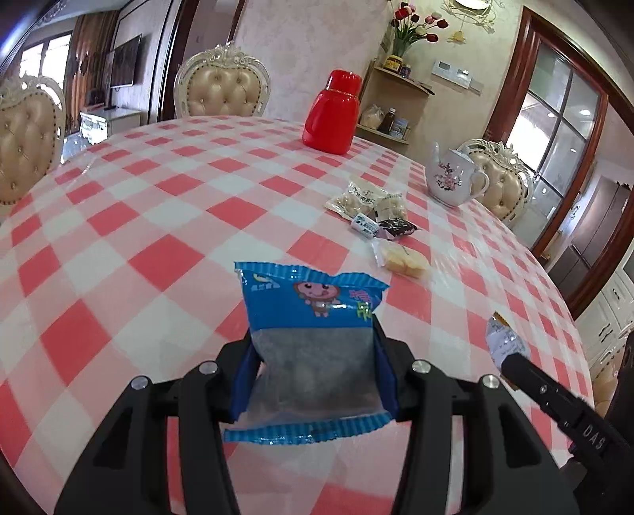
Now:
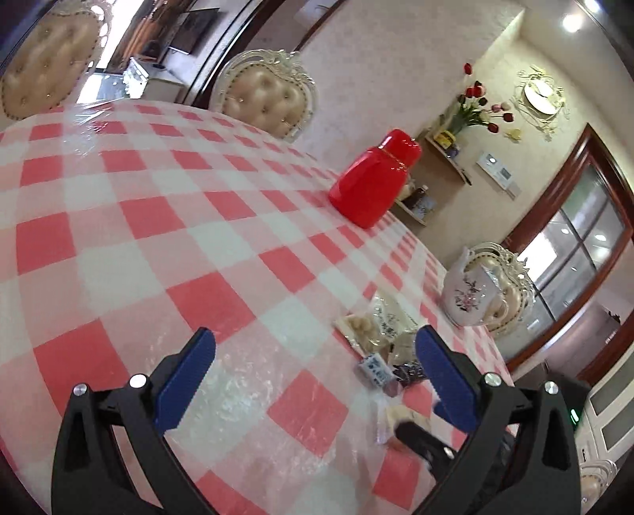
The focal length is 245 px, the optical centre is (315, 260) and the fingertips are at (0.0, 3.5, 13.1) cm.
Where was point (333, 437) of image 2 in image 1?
[340, 264]
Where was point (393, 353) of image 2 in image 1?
[379, 217]
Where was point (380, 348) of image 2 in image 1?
[362, 210]
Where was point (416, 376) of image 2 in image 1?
[401, 226]
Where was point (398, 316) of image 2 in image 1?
[371, 190]
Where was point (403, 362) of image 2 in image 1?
[387, 218]
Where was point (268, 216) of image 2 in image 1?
[257, 164]
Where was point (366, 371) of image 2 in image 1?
[356, 226]
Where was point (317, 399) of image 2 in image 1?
[321, 244]
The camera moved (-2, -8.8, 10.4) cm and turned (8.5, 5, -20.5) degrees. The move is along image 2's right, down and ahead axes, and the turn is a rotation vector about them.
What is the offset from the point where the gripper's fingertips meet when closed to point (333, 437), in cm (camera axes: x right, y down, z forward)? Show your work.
Same point in image 1: (340, 264)
Lens distortion: too large to triangulate
Depth ~ 15.1 cm
Right of the camera ~ 1.4 cm
Down from the camera ~ 13.6 cm
Offset = (right, down, depth) - fingertips = (1.4, 13.6, 15.1) - (0.0, 3.5, 13.1) = (1.4, 10.1, 2.0) cm
Between the fingers? no
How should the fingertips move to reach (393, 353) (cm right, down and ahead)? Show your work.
Same point in image 1: (379, 217)
Lens distortion: too large to triangulate
Depth ~ 24.5 cm
Right of the camera ~ 8.5 cm
Down from the camera ~ 10.3 cm
Offset = (right, down, depth) - fingertips = (8.5, 10.3, 24.5) - (0.0, 3.5, 13.1) = (8.5, 6.8, 11.4) cm
Between the fingers? no
